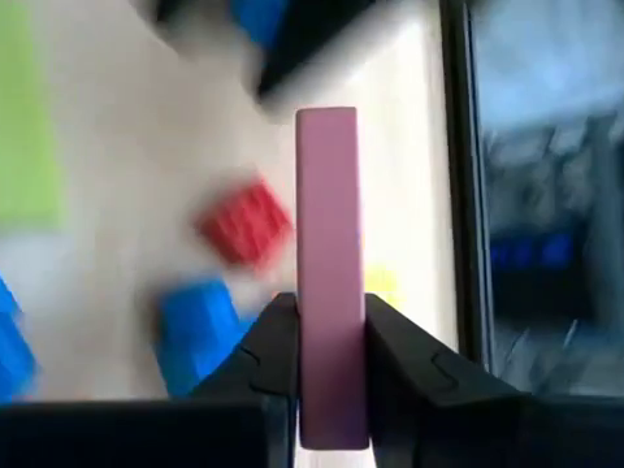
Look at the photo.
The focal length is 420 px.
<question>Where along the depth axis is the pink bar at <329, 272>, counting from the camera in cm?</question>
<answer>9.0</answer>
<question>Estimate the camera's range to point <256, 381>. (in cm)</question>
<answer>6.2</answer>
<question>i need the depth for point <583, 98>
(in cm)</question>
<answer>221.7</answer>
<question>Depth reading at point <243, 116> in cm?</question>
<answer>20.3</answer>
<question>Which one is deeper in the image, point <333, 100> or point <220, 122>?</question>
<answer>point <333, 100></answer>
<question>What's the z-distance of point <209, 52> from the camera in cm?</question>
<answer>19.3</answer>
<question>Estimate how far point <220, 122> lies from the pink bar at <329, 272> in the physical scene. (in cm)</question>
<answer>12.8</answer>
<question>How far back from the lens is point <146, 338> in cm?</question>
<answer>16.0</answer>
